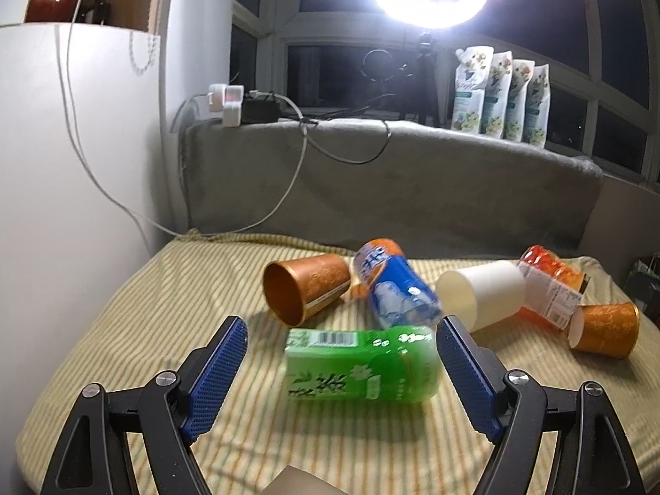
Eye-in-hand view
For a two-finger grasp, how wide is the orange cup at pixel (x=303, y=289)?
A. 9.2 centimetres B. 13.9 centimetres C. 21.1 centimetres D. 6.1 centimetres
D
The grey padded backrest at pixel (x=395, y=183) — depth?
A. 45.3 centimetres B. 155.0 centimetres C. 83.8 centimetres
A
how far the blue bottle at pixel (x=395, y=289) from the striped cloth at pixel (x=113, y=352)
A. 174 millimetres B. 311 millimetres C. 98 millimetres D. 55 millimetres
B
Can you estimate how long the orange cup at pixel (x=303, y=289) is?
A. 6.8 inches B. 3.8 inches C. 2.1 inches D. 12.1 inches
B
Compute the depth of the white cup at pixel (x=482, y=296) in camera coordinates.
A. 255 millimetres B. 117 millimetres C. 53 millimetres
A
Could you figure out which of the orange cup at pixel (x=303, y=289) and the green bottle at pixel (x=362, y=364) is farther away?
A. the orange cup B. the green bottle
A
